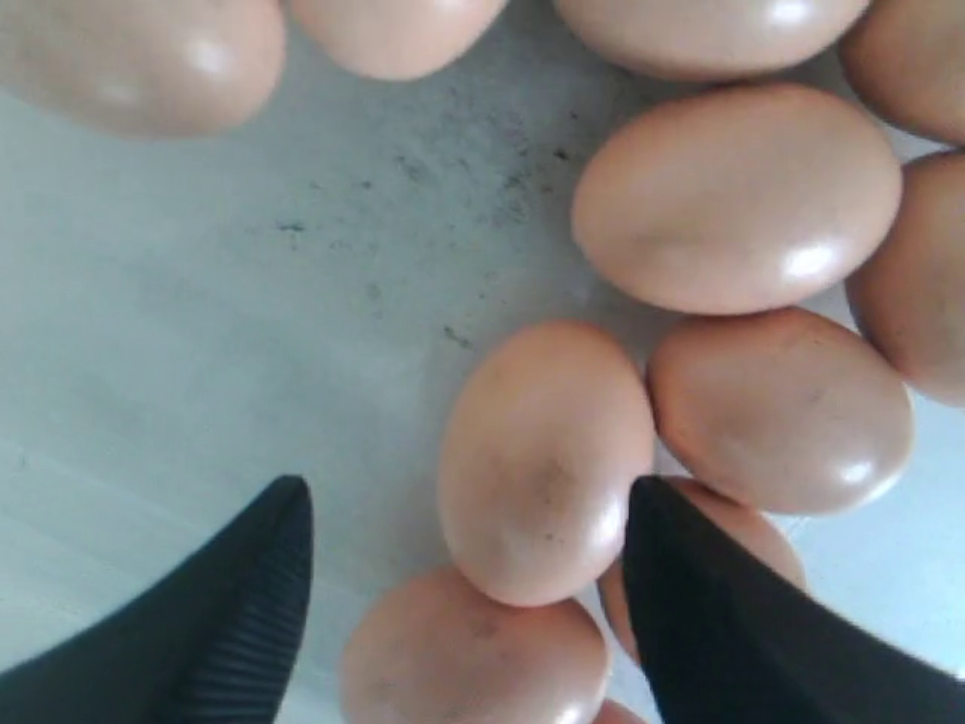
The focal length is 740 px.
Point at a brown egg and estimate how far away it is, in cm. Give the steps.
Pixel: (548, 445)
Endpoints: (492, 596), (593, 328)
Apparent size = √((593 − 492)² + (596 − 328)²) = 286 px
Real size ≈ 5.6 cm
Depth = focal length × real size / apparent size = 740 × 5.6 / 286 = 14.5 cm
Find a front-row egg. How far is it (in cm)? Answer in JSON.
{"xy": [906, 294], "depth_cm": 14.9}
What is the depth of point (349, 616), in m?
0.191
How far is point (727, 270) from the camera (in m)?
0.125
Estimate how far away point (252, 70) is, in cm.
11.4
